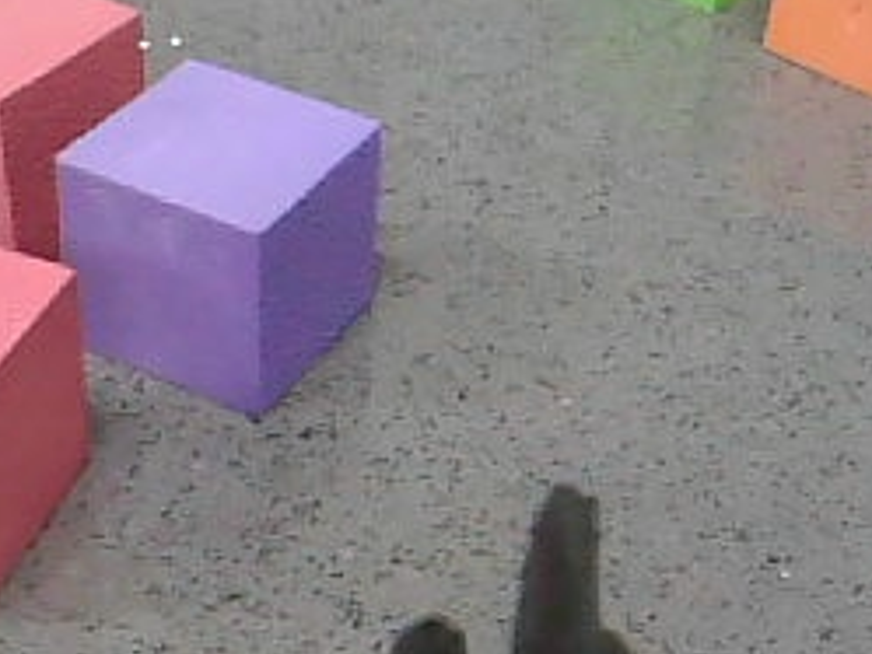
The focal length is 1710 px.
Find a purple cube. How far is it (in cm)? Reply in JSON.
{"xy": [218, 201], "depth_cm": 41.4}
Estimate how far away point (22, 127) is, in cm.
45.0
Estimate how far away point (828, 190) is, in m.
0.553
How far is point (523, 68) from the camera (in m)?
0.596
